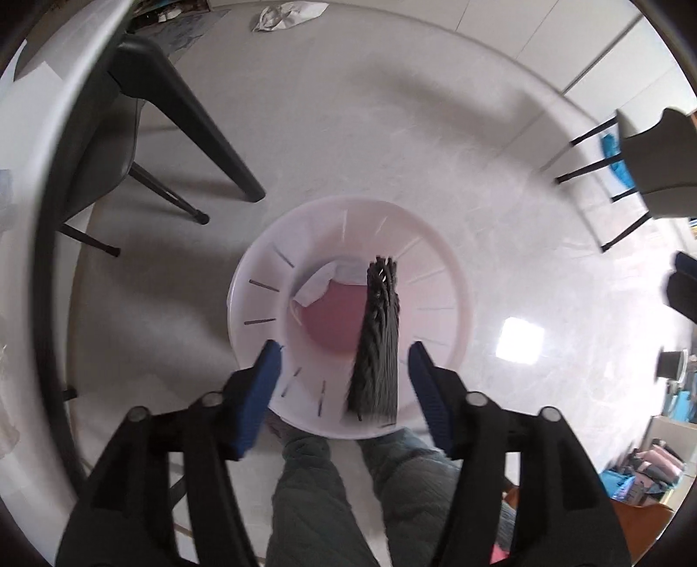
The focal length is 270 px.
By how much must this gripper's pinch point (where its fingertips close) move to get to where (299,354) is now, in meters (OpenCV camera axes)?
(-0.068, 0.073, 0.268)

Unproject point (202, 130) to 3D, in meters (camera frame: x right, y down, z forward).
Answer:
(-0.265, -0.289, 0.392)

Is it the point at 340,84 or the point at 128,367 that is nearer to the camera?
the point at 128,367

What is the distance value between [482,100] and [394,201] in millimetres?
754

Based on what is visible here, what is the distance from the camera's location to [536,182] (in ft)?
2.874

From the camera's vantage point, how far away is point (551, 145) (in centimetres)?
90.7

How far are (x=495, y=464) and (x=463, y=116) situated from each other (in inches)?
47.57

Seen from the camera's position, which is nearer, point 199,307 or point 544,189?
point 199,307

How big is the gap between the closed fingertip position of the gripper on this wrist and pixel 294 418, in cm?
16.2

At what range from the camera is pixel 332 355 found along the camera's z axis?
45.2 cm

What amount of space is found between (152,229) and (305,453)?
2.927ft

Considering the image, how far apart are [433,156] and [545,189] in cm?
56.5

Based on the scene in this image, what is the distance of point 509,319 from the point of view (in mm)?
818

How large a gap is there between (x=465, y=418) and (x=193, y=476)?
78 mm

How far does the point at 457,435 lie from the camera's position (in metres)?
0.064

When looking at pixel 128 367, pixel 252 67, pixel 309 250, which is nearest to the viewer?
pixel 309 250

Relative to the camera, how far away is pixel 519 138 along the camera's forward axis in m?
0.892

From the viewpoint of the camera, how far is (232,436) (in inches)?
2.62

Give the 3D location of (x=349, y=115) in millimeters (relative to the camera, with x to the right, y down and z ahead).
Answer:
(22, -620, 848)

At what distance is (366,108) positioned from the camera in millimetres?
855

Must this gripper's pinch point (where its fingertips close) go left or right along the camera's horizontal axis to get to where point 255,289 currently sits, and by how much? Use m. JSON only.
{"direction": "left", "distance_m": 0.102}

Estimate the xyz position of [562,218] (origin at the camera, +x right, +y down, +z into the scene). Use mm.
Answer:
(975, -291, 871)

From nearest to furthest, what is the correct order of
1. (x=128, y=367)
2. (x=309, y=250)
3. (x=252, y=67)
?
(x=309, y=250), (x=128, y=367), (x=252, y=67)

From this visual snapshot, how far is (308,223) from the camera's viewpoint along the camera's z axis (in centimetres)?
30.4

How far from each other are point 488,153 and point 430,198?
14.66 inches

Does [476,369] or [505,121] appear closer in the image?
[476,369]

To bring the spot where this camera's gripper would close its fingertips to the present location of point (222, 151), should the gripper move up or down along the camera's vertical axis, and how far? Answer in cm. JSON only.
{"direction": "up", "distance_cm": 31.8}
